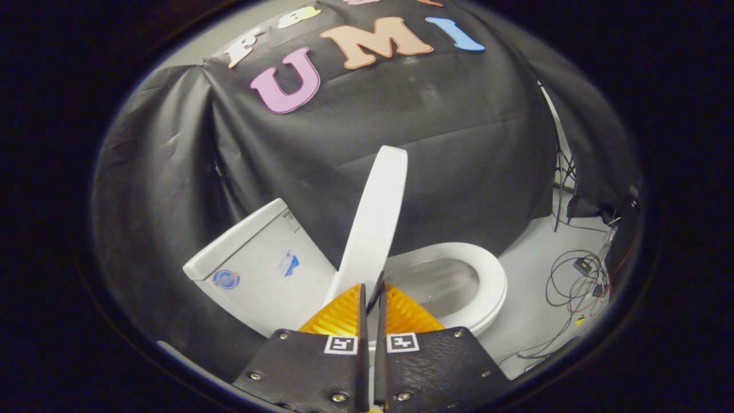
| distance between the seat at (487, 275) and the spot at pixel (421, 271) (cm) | 20 |
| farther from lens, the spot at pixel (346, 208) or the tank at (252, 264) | spot at pixel (346, 208) |
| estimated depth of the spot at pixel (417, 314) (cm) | 9 |
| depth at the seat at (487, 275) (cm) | 34 |
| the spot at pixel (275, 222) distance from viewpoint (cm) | 43 |
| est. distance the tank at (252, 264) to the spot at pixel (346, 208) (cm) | 50 |
